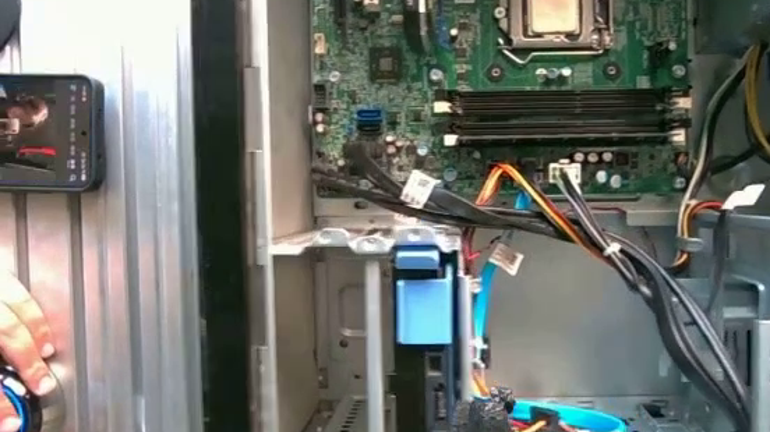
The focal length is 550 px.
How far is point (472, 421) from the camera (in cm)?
16.2
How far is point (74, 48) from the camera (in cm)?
37.8
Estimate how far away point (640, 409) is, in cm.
36.9
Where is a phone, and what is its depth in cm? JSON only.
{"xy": [50, 112], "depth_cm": 36.8}
